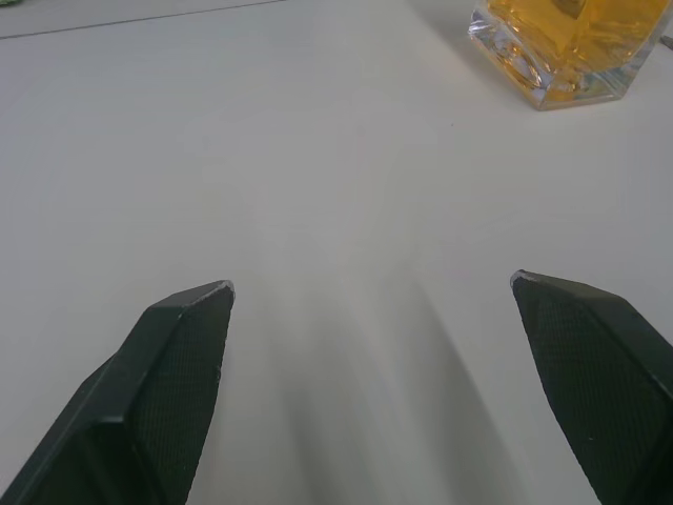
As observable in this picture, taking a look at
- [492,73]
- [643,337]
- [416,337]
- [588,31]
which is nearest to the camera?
[643,337]

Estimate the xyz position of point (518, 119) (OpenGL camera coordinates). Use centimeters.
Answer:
(9.1, 6.9, -20.9)

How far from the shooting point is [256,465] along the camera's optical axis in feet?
0.352

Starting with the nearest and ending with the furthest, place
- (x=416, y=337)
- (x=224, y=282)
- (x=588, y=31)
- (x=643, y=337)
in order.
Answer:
(x=643, y=337) → (x=224, y=282) → (x=416, y=337) → (x=588, y=31)

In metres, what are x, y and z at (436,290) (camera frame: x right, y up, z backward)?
(0.034, -0.012, -0.143)

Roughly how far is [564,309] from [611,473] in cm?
2.7

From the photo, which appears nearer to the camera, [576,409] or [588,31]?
[576,409]

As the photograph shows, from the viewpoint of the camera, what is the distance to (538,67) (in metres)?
0.205

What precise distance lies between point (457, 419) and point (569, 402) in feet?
0.148

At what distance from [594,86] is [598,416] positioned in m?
0.198

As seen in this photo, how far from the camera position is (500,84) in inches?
8.95

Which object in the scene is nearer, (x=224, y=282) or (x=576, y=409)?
(x=576, y=409)

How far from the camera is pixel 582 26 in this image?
180 millimetres

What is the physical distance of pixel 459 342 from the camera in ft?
0.429

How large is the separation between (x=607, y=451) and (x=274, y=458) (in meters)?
0.076

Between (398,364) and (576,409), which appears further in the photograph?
(398,364)

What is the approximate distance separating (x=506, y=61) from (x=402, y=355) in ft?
0.594

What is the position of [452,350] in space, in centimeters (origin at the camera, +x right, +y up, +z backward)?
(3.5, -2.9, -12.9)

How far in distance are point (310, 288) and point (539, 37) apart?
0.169 metres

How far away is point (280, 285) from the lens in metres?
0.144

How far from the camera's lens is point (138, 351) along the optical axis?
6.4cm

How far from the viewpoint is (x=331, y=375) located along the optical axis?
12.5 cm

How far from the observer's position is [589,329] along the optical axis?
71 millimetres
